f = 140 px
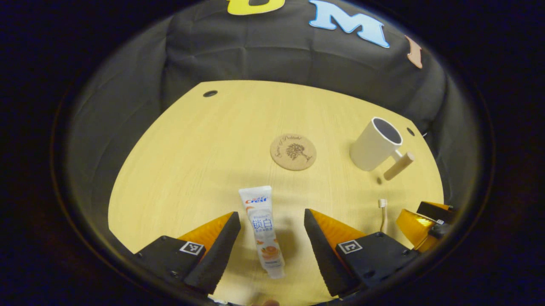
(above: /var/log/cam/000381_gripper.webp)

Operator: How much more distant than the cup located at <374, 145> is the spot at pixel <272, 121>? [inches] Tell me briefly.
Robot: About 5.6 inches.
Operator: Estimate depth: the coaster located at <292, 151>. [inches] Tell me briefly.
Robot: Maybe 10.8 inches.
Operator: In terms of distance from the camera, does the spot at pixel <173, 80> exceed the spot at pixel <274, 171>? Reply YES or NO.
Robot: YES
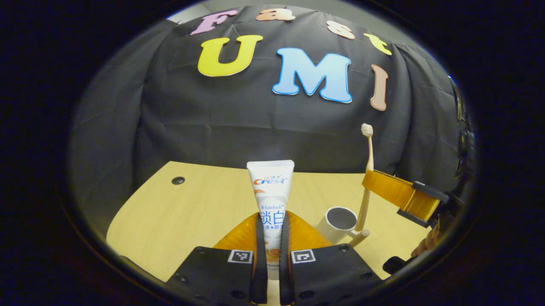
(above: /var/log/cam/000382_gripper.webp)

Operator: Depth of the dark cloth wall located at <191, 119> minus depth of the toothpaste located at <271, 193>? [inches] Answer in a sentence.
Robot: The dark cloth wall located at <191, 119> sits 20.8 inches further back.
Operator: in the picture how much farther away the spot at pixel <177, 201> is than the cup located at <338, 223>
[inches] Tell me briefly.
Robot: About 2.8 inches.
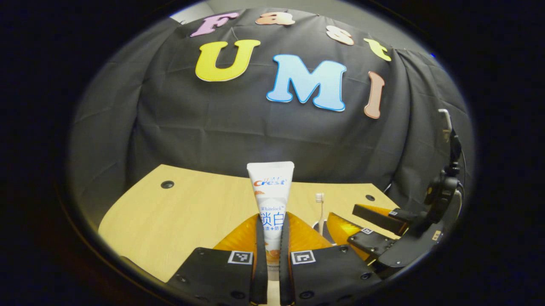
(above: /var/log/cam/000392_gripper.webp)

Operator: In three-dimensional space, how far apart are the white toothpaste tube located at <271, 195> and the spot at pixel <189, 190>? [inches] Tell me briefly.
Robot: approx 19.3 inches
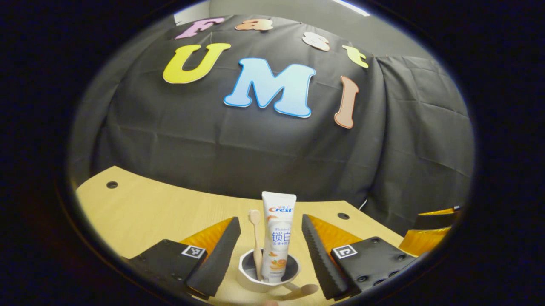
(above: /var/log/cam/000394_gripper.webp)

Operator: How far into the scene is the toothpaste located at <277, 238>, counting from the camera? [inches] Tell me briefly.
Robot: 4.3 inches, roughly.
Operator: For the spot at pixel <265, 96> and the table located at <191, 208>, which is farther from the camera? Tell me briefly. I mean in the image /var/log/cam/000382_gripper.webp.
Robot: That's the spot at pixel <265, 96>.
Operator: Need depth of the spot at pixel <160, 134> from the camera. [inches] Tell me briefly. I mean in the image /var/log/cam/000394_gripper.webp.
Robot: 19.3 inches.
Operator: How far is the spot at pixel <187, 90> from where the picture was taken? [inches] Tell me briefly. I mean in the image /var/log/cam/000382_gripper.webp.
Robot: Looks like 22.4 inches.
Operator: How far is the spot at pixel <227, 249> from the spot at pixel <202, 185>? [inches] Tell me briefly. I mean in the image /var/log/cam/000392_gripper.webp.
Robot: Looks like 20.7 inches.
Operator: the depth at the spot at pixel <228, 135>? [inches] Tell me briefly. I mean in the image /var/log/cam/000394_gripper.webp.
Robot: Around 22.7 inches.
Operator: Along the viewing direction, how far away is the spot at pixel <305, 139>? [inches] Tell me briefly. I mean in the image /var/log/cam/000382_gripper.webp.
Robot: Roughly 27.9 inches.
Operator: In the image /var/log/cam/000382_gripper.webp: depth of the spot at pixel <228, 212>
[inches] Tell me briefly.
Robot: Close to 14.7 inches.
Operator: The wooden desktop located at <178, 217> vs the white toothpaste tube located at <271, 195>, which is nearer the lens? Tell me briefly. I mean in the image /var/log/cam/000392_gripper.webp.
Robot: The nearer one is the white toothpaste tube.
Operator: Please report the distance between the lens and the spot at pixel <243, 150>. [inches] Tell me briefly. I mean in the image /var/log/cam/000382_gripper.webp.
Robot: Close to 28.9 inches.
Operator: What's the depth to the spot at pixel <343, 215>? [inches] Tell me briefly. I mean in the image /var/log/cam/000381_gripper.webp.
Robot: The spot at pixel <343, 215> sits about 7.7 inches away.
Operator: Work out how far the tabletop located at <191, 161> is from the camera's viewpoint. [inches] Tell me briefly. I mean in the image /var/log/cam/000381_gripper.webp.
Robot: It's about 9.9 inches away.
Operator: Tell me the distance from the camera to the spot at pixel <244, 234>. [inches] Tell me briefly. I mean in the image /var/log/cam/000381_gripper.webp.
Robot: Depth: 6.7 inches.
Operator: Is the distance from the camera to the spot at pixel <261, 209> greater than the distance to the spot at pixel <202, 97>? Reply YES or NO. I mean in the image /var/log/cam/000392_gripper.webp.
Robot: NO
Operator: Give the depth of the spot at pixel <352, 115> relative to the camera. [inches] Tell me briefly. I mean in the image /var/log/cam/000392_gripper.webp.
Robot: The spot at pixel <352, 115> sits about 25.6 inches away.
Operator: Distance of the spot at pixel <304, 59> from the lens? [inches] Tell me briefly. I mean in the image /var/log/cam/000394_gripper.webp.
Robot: About 23.1 inches from the camera.
